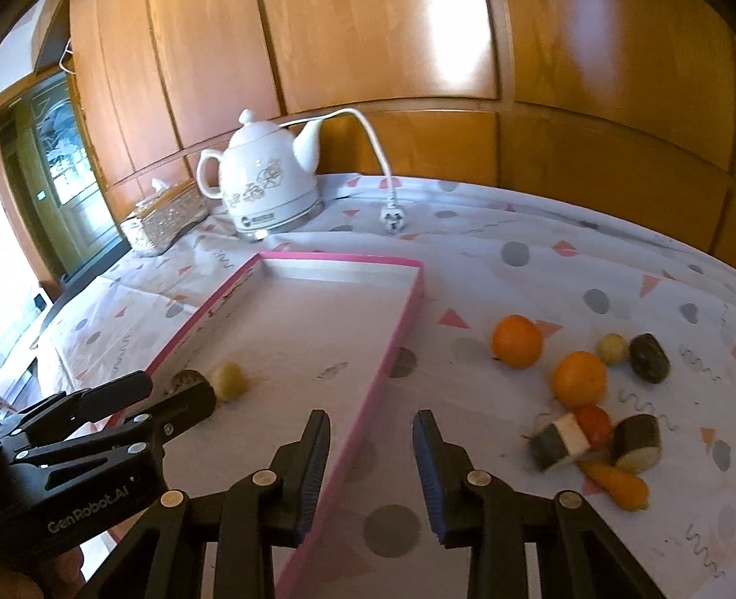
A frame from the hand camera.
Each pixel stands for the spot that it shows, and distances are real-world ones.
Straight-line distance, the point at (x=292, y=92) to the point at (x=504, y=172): 15.1 inches.
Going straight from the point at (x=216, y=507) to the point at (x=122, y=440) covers 2.1 inches.
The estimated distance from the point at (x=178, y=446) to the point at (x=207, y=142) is 27.9 inches.
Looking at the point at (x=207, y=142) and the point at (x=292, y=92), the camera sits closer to the point at (x=292, y=92).
